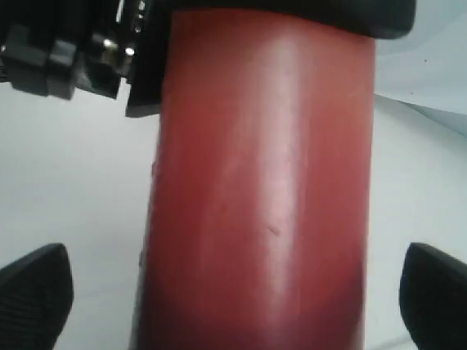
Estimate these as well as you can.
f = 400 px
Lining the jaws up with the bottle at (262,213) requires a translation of 5 mm to the right and 35 mm up.
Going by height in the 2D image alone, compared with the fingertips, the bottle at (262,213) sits higher.
